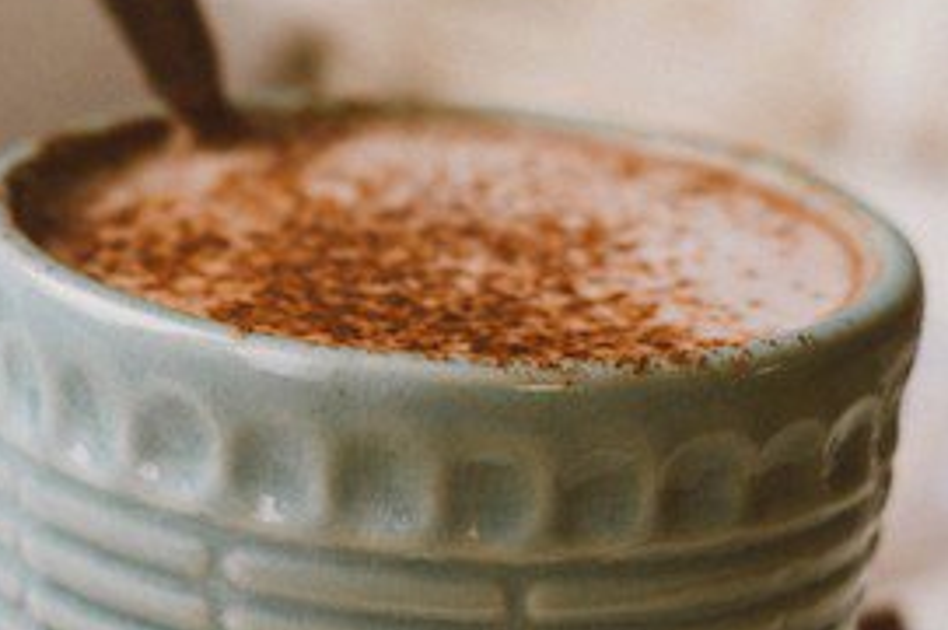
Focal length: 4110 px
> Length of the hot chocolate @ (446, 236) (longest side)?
Roughly 8.3 cm.
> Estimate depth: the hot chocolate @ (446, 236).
It's roughly 40.0 cm from the lens.
